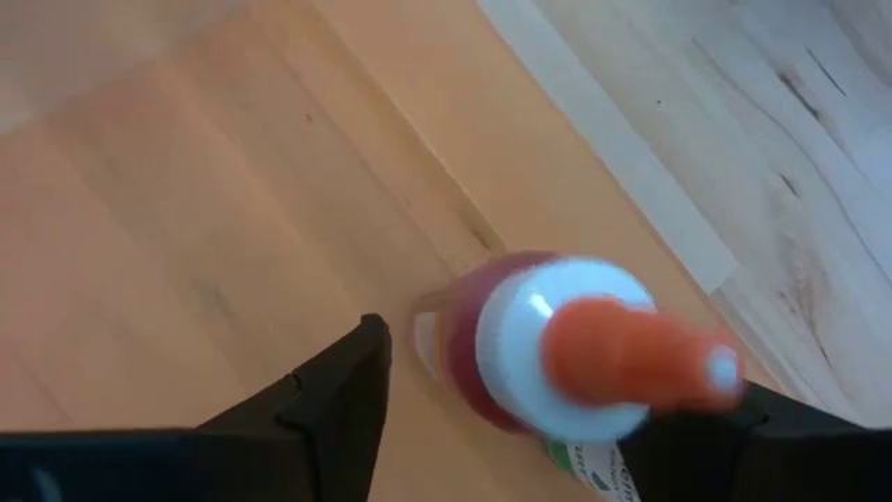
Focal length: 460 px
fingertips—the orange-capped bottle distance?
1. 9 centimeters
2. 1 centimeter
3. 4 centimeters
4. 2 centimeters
3
